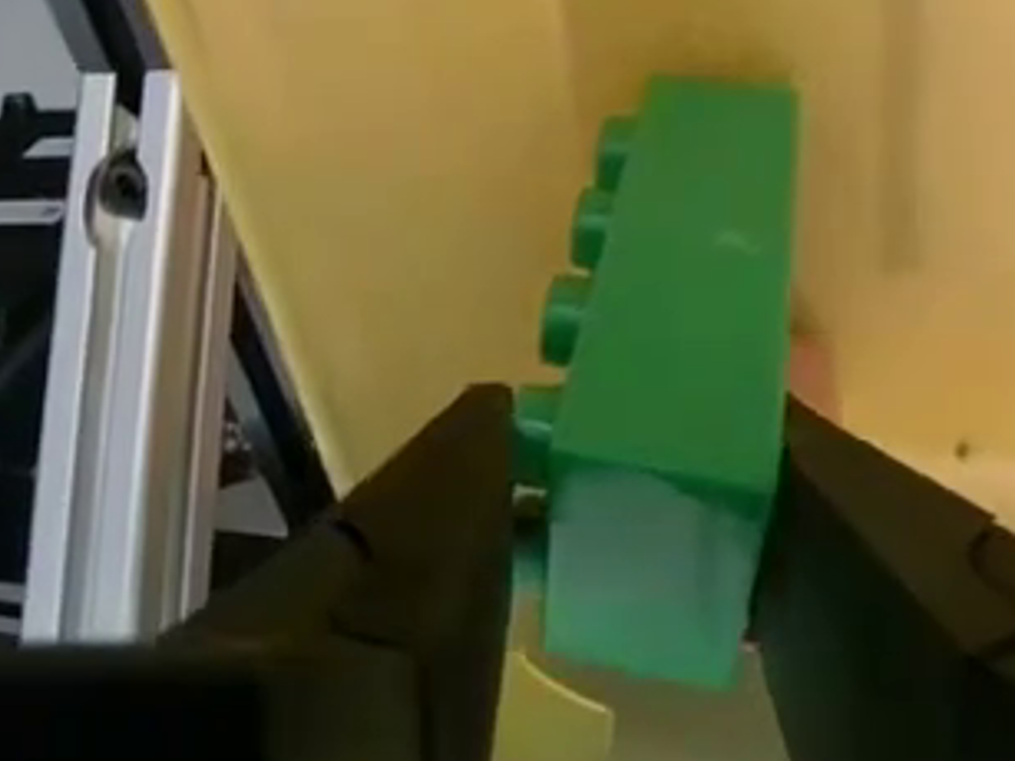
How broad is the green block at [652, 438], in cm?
1.9
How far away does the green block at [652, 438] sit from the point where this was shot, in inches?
3.5
